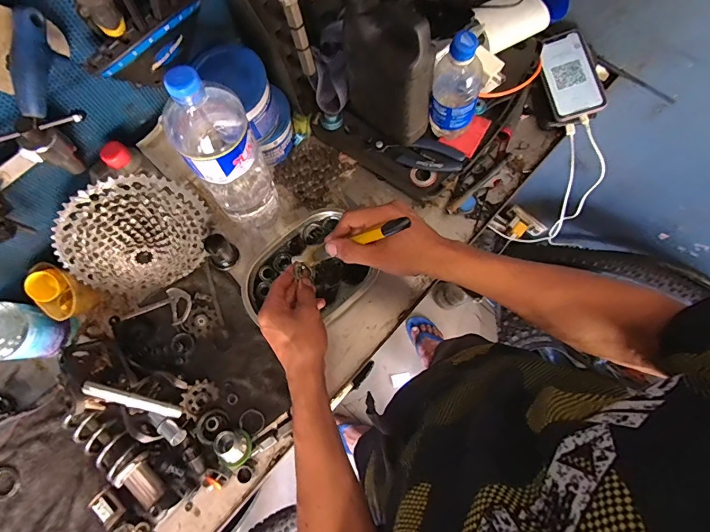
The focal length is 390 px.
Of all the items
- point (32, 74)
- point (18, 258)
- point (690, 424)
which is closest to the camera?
point (690, 424)

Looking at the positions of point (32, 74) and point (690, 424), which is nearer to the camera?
point (690, 424)

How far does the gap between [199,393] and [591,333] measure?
49.5cm

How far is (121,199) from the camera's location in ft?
1.59

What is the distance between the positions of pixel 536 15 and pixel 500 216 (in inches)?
26.75

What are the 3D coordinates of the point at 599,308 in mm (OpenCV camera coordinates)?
(241, 42, 405)

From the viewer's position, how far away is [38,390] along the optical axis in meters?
0.58

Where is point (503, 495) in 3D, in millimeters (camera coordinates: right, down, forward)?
(95, 149, 265)

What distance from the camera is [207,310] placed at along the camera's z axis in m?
0.60

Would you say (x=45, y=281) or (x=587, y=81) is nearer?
(x=45, y=281)

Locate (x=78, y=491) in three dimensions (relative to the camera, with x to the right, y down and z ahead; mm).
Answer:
(-394, 319, 549)

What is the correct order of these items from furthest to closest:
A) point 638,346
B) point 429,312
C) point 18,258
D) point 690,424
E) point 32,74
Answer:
point 429,312 → point 18,258 → point 638,346 → point 32,74 → point 690,424

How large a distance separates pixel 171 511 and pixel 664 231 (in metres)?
1.08

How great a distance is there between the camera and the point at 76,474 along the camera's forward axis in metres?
0.55

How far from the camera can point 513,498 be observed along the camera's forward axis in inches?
10.42

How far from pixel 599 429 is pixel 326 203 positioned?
1.615 feet

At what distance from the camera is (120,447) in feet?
1.74

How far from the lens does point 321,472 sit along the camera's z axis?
1.307 feet

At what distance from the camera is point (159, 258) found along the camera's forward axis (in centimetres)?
52.8

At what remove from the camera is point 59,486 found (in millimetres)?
547

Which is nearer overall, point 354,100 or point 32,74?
point 32,74

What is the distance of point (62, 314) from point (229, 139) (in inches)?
13.76

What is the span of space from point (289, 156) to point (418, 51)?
0.28 meters
